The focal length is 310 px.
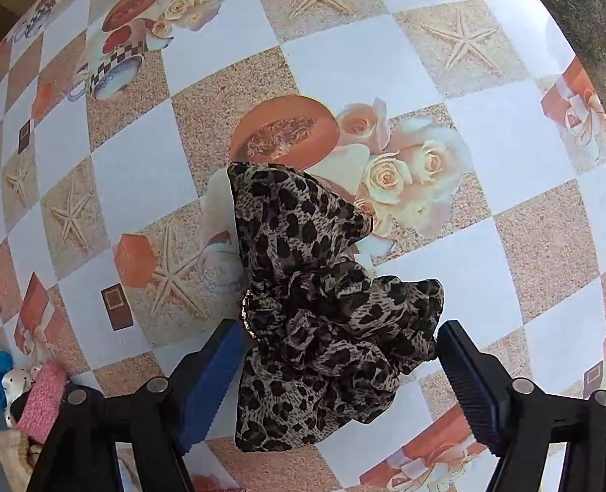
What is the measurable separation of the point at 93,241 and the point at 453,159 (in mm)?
207

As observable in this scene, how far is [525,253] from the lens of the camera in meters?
0.128

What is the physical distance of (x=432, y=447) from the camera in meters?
0.139

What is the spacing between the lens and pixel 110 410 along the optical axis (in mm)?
65

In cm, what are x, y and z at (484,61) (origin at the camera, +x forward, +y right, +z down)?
(12.4, 9.7, -10.3)

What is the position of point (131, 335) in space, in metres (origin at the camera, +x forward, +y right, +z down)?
(0.155, -0.103, 0.052)

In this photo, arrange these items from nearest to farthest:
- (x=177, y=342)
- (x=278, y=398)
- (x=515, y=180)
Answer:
(x=278, y=398)
(x=515, y=180)
(x=177, y=342)

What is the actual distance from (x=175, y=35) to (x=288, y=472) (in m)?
0.275

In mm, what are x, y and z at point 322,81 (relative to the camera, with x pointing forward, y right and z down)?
(136, 8, -82)

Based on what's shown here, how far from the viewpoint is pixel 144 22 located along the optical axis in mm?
146

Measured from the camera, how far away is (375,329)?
101mm

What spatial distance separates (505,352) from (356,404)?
0.304 feet

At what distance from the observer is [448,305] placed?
0.135 m

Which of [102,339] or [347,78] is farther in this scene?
[102,339]

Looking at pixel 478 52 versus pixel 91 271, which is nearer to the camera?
pixel 478 52

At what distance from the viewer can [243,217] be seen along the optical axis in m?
0.112

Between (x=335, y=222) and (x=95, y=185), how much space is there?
0.150 m

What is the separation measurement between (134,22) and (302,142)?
16.2 centimetres

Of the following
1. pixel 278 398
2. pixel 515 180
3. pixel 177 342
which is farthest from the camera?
pixel 177 342

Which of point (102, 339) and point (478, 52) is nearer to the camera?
point (478, 52)

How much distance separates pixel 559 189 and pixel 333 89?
0.444ft

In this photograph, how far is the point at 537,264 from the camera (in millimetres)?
127

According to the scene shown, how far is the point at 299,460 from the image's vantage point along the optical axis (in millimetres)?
148
